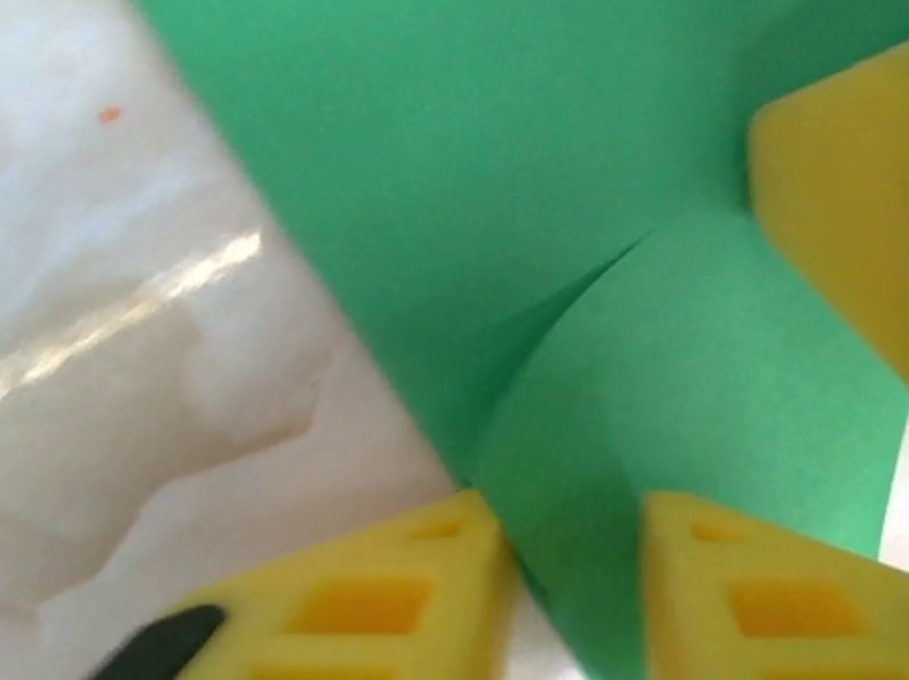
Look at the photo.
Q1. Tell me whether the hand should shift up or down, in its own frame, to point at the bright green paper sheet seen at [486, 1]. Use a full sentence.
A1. To aim directly at the bright green paper sheet seen at [486, 1], the end effector must shift, in its own frame, up.

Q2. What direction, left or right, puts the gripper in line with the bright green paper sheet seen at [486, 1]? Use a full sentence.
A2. The bright green paper sheet seen at [486, 1] lies to the gripper's left.

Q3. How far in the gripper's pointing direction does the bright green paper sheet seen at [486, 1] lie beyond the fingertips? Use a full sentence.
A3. The approach-axis offset between the TCP and the bright green paper sheet seen at [486, 1] is 0.8 inches.

